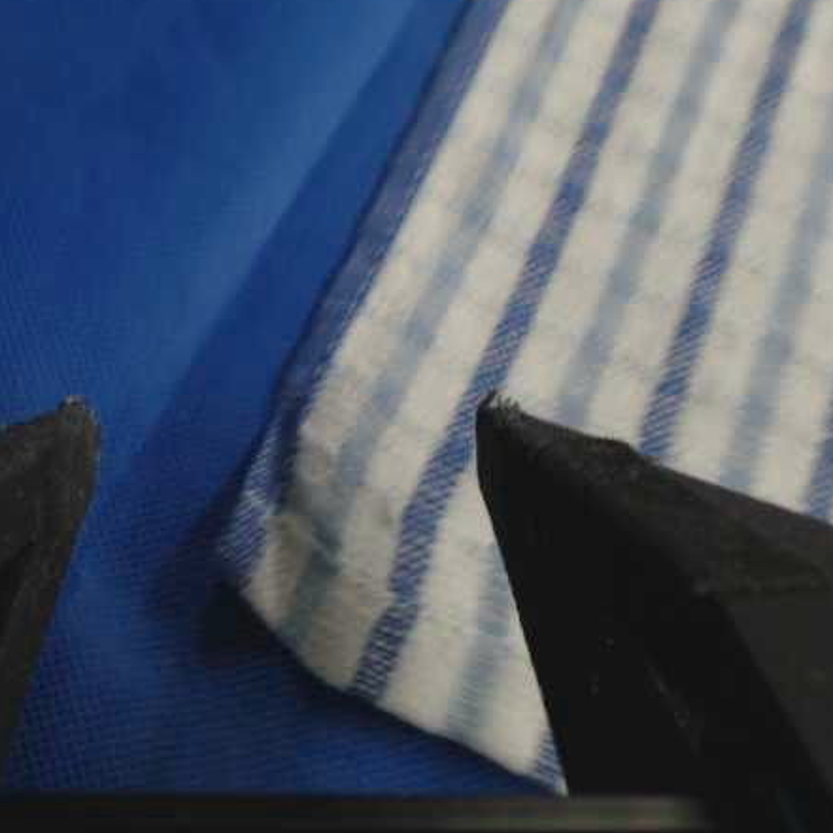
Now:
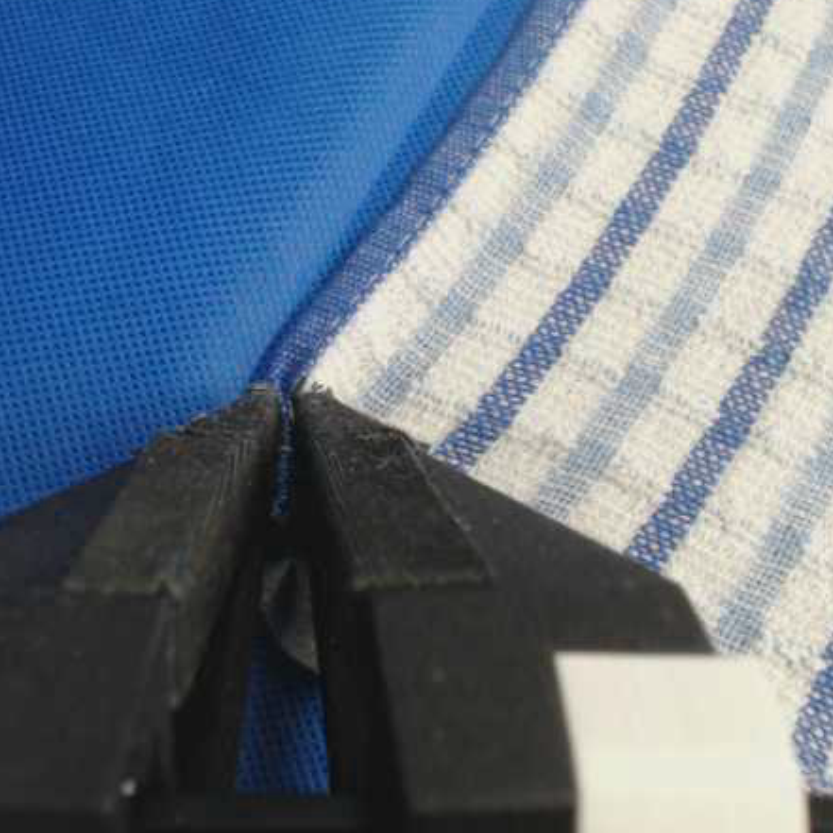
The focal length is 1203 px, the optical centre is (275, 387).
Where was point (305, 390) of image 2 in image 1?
moved
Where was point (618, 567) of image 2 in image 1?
on the gripper
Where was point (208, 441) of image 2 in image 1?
on the gripper
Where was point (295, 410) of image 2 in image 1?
moved
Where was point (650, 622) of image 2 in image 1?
on the gripper
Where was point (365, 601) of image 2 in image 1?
on the gripper
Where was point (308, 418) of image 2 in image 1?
on the gripper
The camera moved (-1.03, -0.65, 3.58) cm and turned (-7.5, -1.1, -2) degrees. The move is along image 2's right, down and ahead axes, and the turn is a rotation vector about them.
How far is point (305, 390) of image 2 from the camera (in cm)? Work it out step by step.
Same point in image 1: it moved, so can't triangulate
Depth by eye: about 16.0 cm
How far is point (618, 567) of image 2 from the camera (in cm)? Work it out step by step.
Same point in image 1: it moves with the camera, so can't triangulate
Depth by eye: about 9.2 cm
